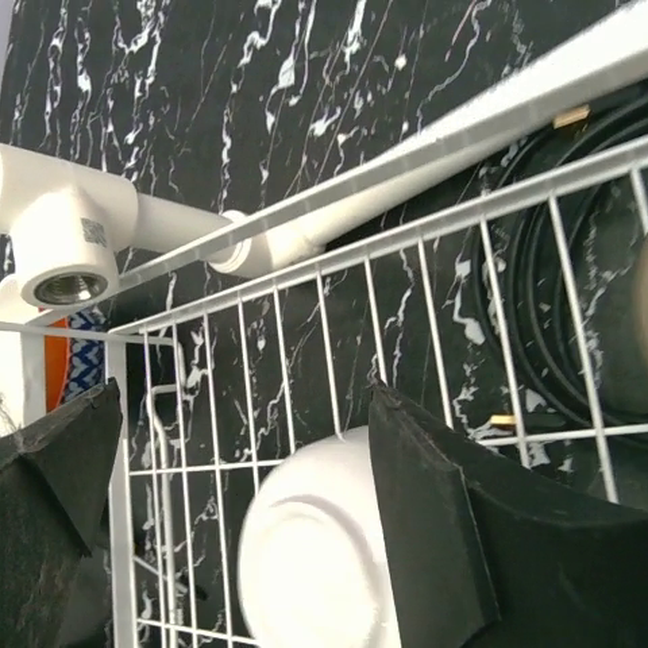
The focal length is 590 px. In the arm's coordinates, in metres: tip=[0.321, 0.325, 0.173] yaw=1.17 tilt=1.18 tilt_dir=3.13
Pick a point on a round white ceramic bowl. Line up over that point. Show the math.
Round white ceramic bowl: pixel (315, 594)
Spot straight below the gripper: (482, 406)
Error right in the picture: about -0.019 m
Error up in the picture: about -0.062 m
Picture right, in the arm's axes = (cos(yaw), sin(yaw)) = (cos(1.17), sin(1.17)) = (0.390, 0.921)
Picture up, in the arm's axes = (-sin(yaw), cos(yaw)) = (-0.921, 0.390)
Move = error right * picture right + error up * picture up = -0.019 * (0.390, 0.921) + (-0.062) * (-0.921, 0.390) = (0.050, -0.042) m
New position = tip + move = (0.321, 0.325) + (0.050, -0.042) = (0.371, 0.283) m
Distance to move = sqrt(0.050^2 + (-0.042)^2) = 0.065 m
Already lined up (within 0.02 m)? 0.065 >= 0.02, so no
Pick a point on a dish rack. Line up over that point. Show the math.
Dish rack: pixel (168, 620)
Spot straight below the gripper: (482, 406)
Error right in the picture: about -0.224 m
Error up in the picture: about -0.138 m
Picture right, in the arm's axes = (cos(yaw), sin(yaw)) = (cos(1.17), sin(1.17)) = (0.390, 0.921)
Picture up, in the arm's axes = (-sin(yaw), cos(yaw)) = (-0.921, 0.390)
Move = error right * picture right + error up * picture up = -0.224 * (0.390, 0.921) + (-0.138) * (-0.921, 0.390) = (0.040, -0.260) m
New position = tip + move = (0.321, 0.325) + (0.040, -0.260) = (0.361, 0.065) m
Distance to move = sqrt(0.040^2 + (-0.260)^2) = 0.263 m
Already lined up (within 0.02 m)? 0.263 >= 0.02, so no
